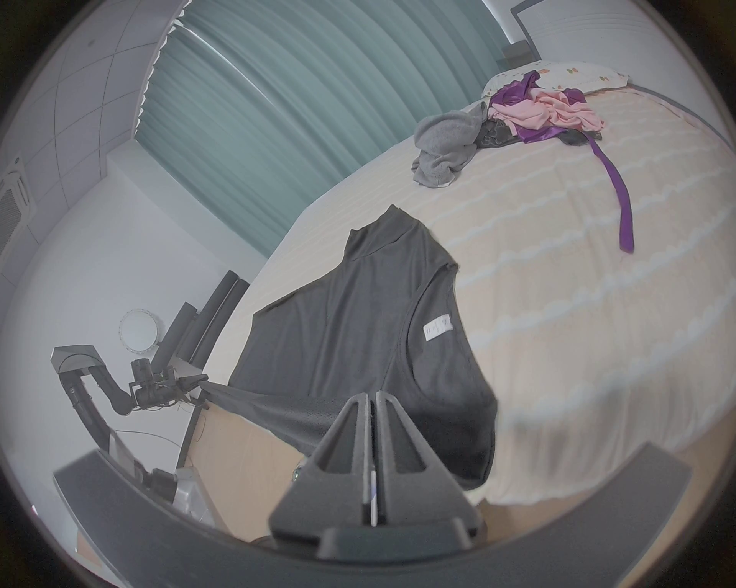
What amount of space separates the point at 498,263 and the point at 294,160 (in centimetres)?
184.3

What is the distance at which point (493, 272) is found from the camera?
0.658 ft

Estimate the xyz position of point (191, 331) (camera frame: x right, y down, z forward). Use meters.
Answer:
(-1.889, 0.400, 1.680)

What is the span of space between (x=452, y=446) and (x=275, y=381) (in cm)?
31.2

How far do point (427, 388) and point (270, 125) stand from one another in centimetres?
196.8

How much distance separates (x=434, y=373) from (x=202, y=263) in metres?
2.70

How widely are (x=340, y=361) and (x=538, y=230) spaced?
30.3 cm

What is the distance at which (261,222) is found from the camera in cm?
207.0

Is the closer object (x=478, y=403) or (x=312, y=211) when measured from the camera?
(x=478, y=403)

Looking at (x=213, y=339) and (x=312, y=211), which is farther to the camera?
(x=213, y=339)

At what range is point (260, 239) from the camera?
2.30 metres

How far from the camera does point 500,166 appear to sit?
30.2 cm

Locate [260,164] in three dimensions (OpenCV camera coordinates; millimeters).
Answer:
(-990, -1191, 1488)

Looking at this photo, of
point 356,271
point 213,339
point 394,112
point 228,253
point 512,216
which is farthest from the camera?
point 228,253

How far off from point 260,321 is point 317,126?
149.7 cm

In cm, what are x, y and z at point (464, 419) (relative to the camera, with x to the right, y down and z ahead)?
(7.6, 9.9, 13.1)

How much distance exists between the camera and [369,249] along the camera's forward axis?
39.0cm

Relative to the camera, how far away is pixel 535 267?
0.17 m

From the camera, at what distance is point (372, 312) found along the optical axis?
11.17 inches

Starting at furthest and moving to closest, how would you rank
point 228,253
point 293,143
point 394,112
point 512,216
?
point 228,253, point 293,143, point 394,112, point 512,216

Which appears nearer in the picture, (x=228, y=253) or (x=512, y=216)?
(x=512, y=216)

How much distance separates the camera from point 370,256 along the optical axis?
37.6 cm

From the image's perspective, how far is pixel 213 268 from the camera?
2.02m
